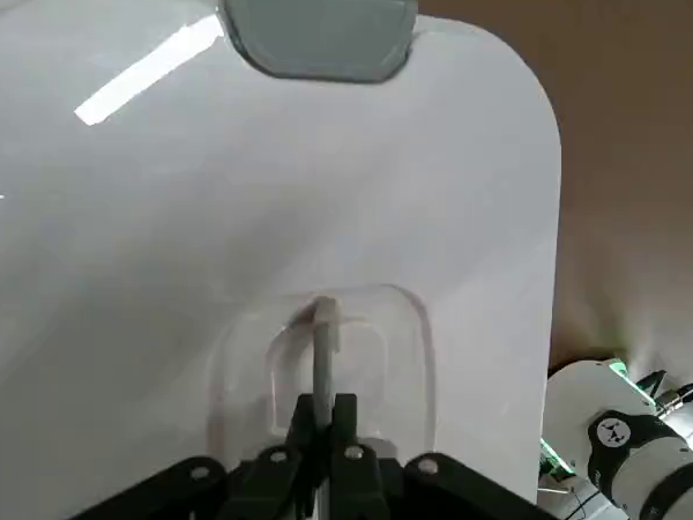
**Question:** From this vantage point, how far off is point <292, 492>? Tell me briefly.
**Answer:** Depth: 10.4 cm.

**Question:** What depth would a depth sensor at the camera report for point <407, 443>? Answer in a sentence.
**Answer:** It's 19.7 cm away.

**Question:** What's the z-distance of point <627, 229> from the camera? Tell me briefly.
**Answer:** Somewhere near 47.4 cm.

